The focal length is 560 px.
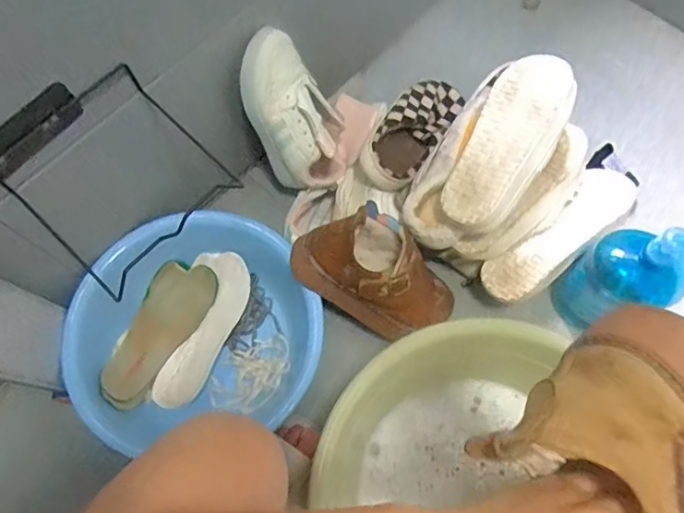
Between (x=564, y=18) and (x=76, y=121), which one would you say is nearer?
(x=76, y=121)

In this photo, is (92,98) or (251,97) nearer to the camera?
(92,98)

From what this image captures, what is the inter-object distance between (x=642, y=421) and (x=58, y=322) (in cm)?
67.9

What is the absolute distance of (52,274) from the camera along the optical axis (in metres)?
0.71

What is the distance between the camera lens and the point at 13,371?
629 millimetres

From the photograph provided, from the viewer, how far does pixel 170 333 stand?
793mm

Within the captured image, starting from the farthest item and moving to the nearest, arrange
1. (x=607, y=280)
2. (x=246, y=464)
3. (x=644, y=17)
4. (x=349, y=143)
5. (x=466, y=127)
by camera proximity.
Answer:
(x=644, y=17), (x=349, y=143), (x=466, y=127), (x=607, y=280), (x=246, y=464)

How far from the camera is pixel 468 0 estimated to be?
3.371 feet

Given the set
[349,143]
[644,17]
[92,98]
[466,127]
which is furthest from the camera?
[644,17]

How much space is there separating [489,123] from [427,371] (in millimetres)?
364

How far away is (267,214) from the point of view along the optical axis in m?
0.91

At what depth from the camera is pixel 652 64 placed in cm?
97.1

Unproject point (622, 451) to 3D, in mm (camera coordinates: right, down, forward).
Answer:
(127, 89, 255)

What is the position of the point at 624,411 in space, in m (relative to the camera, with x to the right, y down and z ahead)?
(0.133, 0.073, 0.264)

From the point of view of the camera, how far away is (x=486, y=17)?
1.02m

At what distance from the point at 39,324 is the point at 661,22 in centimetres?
110.4

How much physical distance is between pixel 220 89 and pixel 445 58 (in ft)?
1.50

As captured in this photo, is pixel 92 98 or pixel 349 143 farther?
pixel 349 143

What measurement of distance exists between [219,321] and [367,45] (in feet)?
1.67

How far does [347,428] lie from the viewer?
2.116ft

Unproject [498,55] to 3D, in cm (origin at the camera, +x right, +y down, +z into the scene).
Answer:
(28.0, -35.9, 100.4)

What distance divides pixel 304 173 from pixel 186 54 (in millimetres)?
226

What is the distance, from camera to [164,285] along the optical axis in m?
0.82
